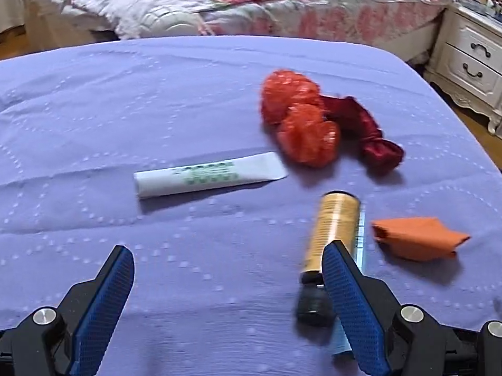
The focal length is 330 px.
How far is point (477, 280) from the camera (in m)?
0.15
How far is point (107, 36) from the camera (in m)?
0.54
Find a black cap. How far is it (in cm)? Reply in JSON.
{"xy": [314, 306], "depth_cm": 13.0}
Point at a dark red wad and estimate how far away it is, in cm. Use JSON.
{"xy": [368, 135], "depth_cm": 21.2}
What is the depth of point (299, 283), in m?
0.15
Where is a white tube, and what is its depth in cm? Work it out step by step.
Pixel: (209, 174)
Edges: (135, 187), (283, 164)
Apparent size = sqrt((283 - 135)^2 + (187 - 164)^2) = 150 px
Actual size: about 9.5 cm
Depth = focal length * actual size / apparent size = 330 * 9.5 / 150 = 20.9 cm
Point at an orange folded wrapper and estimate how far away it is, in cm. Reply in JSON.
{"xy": [418, 238], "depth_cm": 15.0}
